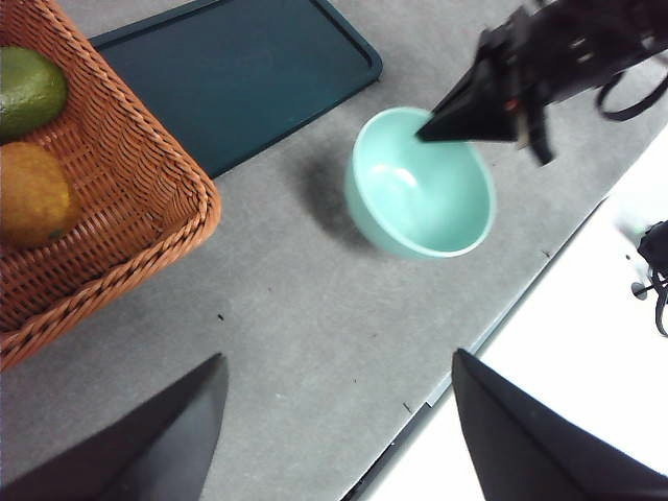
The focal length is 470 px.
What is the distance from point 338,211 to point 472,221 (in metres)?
0.115

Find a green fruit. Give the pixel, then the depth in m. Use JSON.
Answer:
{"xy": [26, 88], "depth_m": 0.319}

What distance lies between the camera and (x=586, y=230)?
501 millimetres

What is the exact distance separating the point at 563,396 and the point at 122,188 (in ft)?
1.314

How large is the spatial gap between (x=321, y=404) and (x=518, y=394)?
0.273m

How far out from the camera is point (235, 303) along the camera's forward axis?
362 mm

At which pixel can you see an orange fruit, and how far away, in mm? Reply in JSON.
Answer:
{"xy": [31, 192], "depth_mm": 295}

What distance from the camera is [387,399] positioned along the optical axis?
0.367m

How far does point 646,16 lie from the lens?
0.270 meters

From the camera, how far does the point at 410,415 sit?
0.367m

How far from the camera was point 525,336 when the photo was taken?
1.397ft

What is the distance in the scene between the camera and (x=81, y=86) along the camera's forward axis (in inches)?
13.57

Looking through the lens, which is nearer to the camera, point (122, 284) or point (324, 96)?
point (122, 284)

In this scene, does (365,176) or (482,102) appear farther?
(365,176)

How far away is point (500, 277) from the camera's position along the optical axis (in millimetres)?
445

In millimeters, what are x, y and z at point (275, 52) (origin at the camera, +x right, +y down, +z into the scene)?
(-66, -196, 469)

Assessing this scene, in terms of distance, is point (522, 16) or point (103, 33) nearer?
point (522, 16)

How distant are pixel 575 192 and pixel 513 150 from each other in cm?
8.2

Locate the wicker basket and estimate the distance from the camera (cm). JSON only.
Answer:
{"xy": [126, 240], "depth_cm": 34.9}

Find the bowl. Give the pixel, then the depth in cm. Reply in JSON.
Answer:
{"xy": [420, 183], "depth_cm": 43.0}

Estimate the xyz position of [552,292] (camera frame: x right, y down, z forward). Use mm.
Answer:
(201, 40, 454)
